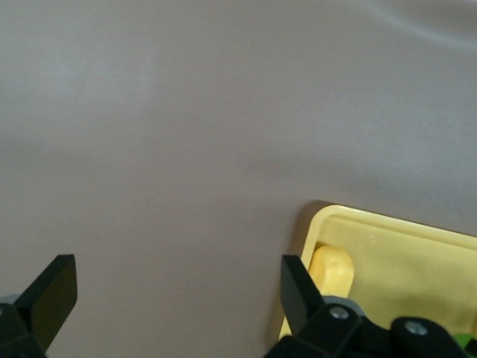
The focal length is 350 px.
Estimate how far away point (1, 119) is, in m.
0.506
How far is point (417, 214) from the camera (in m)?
0.499
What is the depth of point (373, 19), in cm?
47.7
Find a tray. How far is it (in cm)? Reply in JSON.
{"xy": [414, 241], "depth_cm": 50.6}
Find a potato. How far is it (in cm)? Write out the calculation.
Pixel: (331, 268)
Endpoints: (310, 266), (353, 277)
Size in the image = sqrt((353 - 310)^2 + (277 - 266)^2) = 44 px
Physical size ≈ 5.8 cm
Distance = focal length * physical size / size in the image = 350 * 5.8 / 44 = 46.1 cm
